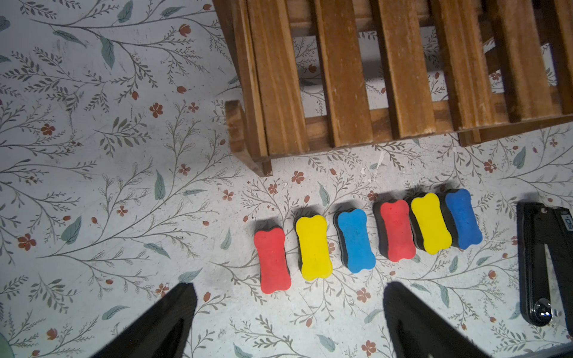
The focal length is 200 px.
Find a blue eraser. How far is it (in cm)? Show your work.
Pixel: (359, 259)
Opposite edges: (340, 244), (368, 238)
Size in the image = √((368 - 340)² + (244 - 238)²) = 29 px
Physical size ≈ 3.4 cm
Distance from the camera = focal length · physical size / size in the image = 200 · 3.4 / 29 = 23.4 cm
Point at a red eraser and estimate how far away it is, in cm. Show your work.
Pixel: (269, 240)
Opposite edges: (259, 262), (285, 258)
Size in the image = √((285 - 259)² + (262 - 258)²) = 26 px
Physical size ≈ 3.0 cm
Distance from the camera = focal length · physical size / size in the image = 200 · 3.0 / 26 = 23.1 cm
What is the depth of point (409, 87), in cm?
11.9
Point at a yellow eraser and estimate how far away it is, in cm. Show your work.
Pixel: (315, 264)
Opposite edges: (300, 249), (327, 245)
Size in the image = √((327 - 300)² + (249 - 245)²) = 27 px
Physical size ≈ 3.3 cm
Distance from the camera = focal length · physical size / size in the image = 200 · 3.3 / 27 = 24.4 cm
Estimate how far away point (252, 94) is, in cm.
10.8
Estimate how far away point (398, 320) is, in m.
0.083
